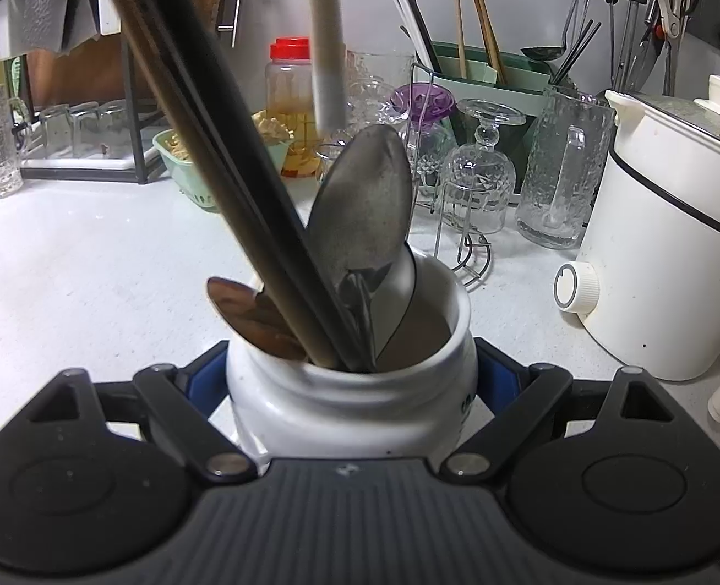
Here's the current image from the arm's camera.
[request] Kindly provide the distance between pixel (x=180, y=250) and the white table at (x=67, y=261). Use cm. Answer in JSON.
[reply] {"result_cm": 11.6}
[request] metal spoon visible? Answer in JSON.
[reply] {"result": true}
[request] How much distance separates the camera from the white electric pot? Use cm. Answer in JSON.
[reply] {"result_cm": 18.9}
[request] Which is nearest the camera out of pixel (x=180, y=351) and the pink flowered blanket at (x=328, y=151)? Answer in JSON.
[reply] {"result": null}
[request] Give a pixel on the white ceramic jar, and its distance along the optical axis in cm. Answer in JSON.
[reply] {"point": [348, 399], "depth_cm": 8.6}
